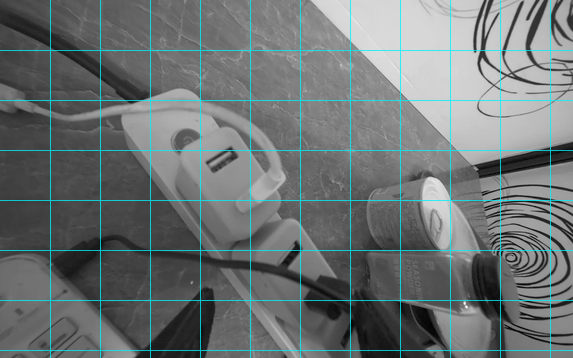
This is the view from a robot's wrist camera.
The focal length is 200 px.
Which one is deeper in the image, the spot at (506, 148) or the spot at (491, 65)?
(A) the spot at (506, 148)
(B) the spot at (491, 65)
(A)
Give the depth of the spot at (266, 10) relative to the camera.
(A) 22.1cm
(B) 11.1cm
(A)
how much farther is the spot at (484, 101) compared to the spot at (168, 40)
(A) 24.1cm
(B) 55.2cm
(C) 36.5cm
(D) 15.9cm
(A)
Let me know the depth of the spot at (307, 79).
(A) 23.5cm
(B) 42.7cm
(A)
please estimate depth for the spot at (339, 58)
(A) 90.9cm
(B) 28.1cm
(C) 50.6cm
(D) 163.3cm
(B)
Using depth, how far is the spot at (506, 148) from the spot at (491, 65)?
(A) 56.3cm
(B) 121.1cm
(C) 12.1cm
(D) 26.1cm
(D)
